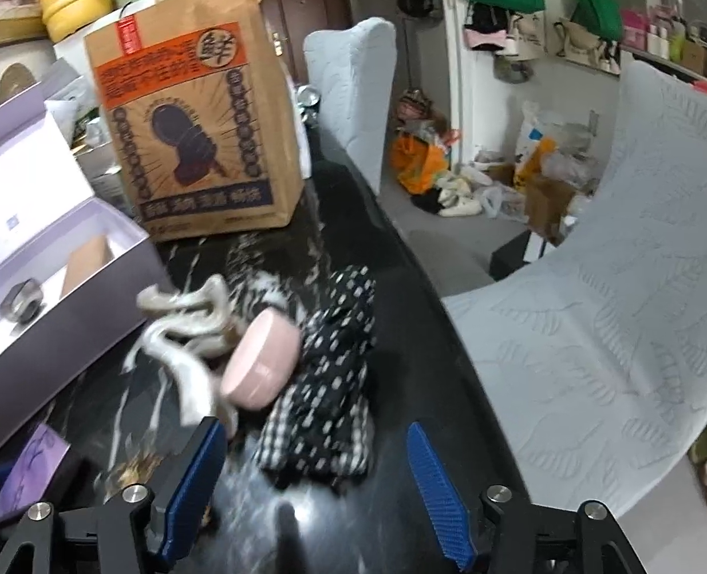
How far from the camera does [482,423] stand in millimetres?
162

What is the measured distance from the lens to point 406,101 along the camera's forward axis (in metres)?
2.17

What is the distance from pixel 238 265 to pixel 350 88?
38.7 centimetres

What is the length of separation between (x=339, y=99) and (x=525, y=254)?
3.147 ft

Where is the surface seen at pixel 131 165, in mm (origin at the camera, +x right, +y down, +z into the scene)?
(-203, -121, 270)

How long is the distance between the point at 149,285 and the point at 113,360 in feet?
0.21

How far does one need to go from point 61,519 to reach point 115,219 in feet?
1.02

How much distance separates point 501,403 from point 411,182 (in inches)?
63.20

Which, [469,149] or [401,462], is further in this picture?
[469,149]

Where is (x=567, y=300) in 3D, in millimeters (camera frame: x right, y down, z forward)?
(386, 12, 552)

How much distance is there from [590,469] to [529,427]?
0.374ft

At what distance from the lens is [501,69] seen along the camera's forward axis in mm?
1528

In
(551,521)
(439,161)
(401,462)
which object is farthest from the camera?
(439,161)

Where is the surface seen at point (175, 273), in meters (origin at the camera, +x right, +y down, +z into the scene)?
(-0.156, -0.015, 0.284)

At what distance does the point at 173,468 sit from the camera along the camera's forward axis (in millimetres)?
76

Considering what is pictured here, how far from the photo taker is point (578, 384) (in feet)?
1.47

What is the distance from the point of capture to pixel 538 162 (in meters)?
1.61

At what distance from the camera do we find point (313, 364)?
0.497ft

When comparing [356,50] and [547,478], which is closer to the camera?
[547,478]

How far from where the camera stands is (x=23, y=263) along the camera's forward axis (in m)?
0.28

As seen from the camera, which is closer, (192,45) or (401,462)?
(401,462)

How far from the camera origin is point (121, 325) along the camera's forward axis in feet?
0.73

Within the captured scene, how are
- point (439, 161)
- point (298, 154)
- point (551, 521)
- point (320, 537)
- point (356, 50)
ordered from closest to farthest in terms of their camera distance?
point (551, 521) → point (320, 537) → point (298, 154) → point (356, 50) → point (439, 161)
